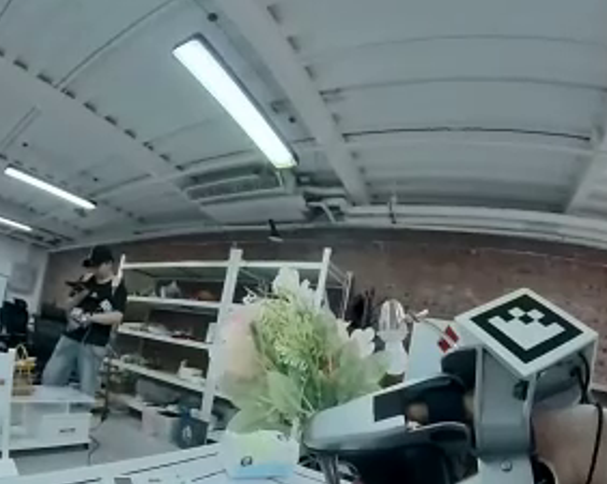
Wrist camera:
Operator: What distance is the surface at (29, 282) from the camera at (cm)? Roughly is fine. Write numbers in words.
Robot: four hundred seventy-seven centimetres
Operator: Does the surface at (91, 358) fall at a range of less than 100 centimetres from the camera? True or false?
Robot: false
Operator: What is the range offset of the surface at (184, 396) behind the surface at (562, 446) (cm)? Roughly is fine. Write numbers in words.
Robot: three hundred twenty-three centimetres
